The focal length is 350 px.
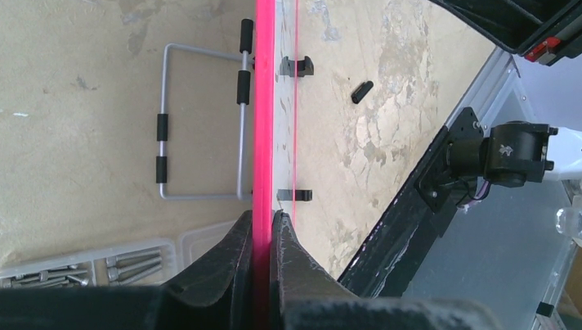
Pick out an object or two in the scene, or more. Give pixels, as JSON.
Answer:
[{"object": "wire stand", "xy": [203, 121]}]

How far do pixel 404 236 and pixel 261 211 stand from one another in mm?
474

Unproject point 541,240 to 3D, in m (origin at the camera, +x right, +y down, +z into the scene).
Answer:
(0.564, 0.169, 0.794)

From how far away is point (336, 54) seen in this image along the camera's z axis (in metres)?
0.466

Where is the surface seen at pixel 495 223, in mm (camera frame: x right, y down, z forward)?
(396, 114, 683)

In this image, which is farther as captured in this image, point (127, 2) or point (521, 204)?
point (521, 204)

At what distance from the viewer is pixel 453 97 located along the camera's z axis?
0.616m

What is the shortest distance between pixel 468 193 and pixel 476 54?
264 millimetres

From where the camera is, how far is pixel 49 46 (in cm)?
28.9

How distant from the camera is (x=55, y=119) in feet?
0.959

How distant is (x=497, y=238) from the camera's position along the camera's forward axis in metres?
0.688

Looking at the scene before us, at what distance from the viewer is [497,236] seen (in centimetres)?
68.8

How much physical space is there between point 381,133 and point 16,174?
43.1cm

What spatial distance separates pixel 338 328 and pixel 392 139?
523mm

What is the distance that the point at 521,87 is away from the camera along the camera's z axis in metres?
0.742

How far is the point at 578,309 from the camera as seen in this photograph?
1.167 m

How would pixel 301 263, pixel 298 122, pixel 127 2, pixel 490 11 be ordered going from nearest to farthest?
1. pixel 301 263
2. pixel 490 11
3. pixel 127 2
4. pixel 298 122

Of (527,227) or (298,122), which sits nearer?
(298,122)
